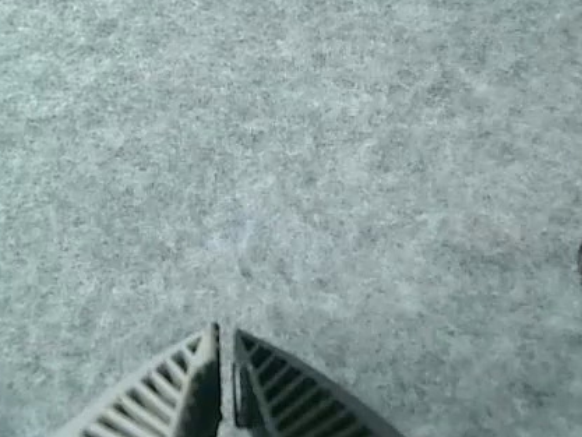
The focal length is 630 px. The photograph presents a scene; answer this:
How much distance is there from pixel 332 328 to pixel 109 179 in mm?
89

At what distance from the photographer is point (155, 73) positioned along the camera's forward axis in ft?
0.756

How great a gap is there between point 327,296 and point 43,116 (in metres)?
0.119

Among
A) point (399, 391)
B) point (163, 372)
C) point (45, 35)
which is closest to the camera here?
point (163, 372)

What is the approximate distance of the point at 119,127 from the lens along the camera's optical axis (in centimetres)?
21.8

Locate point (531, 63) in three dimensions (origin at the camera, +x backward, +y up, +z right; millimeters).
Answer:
(-227, 55, 85)

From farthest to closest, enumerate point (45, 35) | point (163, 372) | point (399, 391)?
point (45, 35) > point (399, 391) > point (163, 372)

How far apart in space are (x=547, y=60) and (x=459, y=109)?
0.126 ft

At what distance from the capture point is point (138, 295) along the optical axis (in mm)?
187

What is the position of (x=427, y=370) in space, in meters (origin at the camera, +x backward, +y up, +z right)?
(-0.174, -0.042, 0.038)

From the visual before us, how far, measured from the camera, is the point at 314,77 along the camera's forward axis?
0.228 metres

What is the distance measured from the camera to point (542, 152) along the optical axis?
0.209 meters

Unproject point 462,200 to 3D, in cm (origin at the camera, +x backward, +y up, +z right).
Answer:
(-20.1, 0.6, 5.5)

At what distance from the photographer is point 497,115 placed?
0.217 metres

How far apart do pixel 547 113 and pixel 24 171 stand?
0.581 ft

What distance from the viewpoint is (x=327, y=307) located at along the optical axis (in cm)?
18.3

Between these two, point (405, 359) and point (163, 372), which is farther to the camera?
point (405, 359)

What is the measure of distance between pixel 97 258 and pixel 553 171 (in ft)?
0.486

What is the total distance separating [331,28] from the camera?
0.784 ft

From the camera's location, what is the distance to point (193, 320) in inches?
7.18

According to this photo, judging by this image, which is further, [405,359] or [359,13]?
[359,13]

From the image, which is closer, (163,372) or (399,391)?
(163,372)
